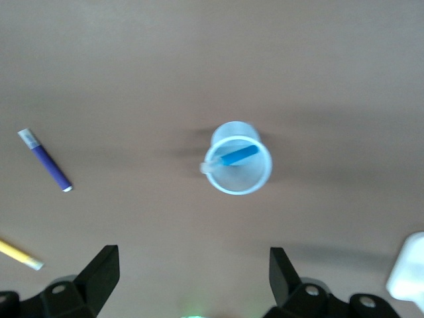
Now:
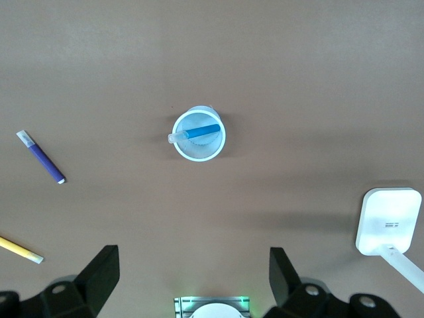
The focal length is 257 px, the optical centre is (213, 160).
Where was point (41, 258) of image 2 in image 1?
[40, 264]
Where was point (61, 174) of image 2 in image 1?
[68, 181]
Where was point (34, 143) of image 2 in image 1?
[39, 144]
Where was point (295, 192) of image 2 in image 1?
[331, 226]
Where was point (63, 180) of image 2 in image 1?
[70, 188]
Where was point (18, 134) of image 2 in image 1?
[20, 133]
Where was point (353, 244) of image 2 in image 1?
[384, 285]
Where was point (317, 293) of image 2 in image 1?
on the gripper
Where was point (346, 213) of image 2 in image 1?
[384, 254]
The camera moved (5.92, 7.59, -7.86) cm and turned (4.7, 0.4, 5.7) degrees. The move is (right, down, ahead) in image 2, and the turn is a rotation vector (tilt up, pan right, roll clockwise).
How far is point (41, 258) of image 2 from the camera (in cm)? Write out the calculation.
Match in image 1: (40, 264)
Lens distortion: small
Without the rotation = (40, 264) rotated by (-4.7, -0.4, -5.7) degrees = (43, 308)
Parallax in y = 308 - 258 = 50 px
Pixels from centre = 308 - 160 = 148 px
Depth = (focal length * move down - pixels from centre * move ahead) / parallax = (257 * 7.59 - 148 * (-7.86)) / 50 = (1950.63 - (-1163.28)) / 50 = 3113.91 / 50 = 62.3 cm
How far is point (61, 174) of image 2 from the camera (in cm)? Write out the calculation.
Match in image 1: (68, 181)
Lens distortion: small
Without the rotation = (68, 181) rotated by (-4.7, -0.4, -5.7) degrees = (68, 217)
Parallax in y = 217 - 174 = 43 px
Pixels from centre = 217 - 160 = 57 px
Depth = (focal length * move down - pixels from centre * move ahead) / parallax = (257 * 7.59 - 57 * (-7.86)) / 43 = (1950.63 - (-448.02)) / 43 = 2398.65 / 43 = 55.8 cm
